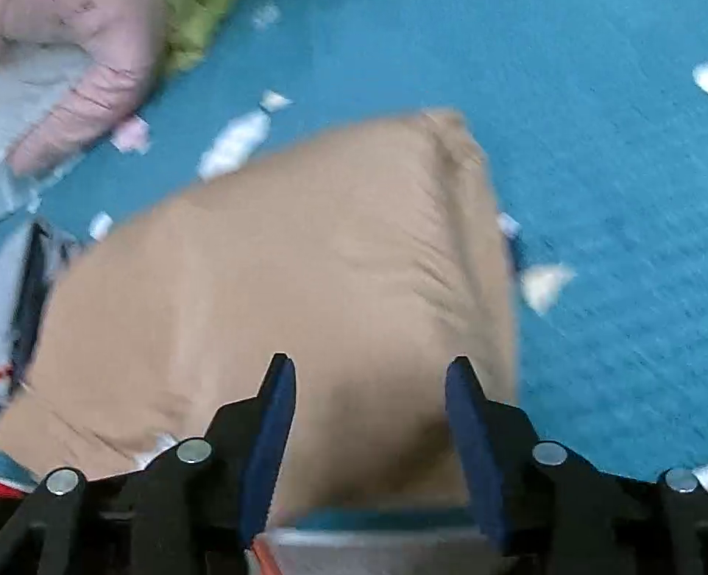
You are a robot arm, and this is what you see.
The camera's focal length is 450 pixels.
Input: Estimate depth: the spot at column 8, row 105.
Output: approximately 580 mm
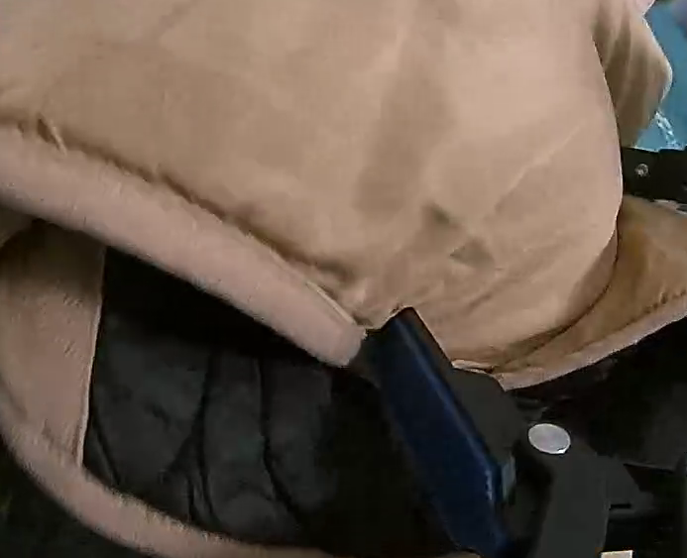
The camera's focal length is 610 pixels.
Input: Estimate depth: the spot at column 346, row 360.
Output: approximately 105 mm
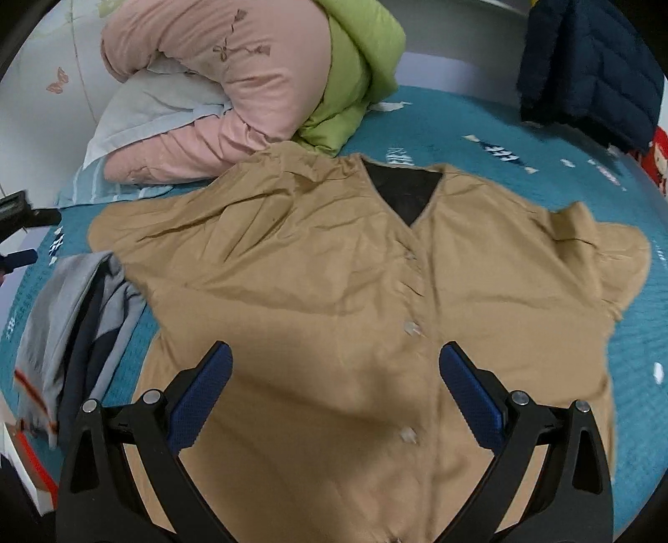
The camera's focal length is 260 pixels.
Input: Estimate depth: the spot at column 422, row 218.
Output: approximately 265 mm
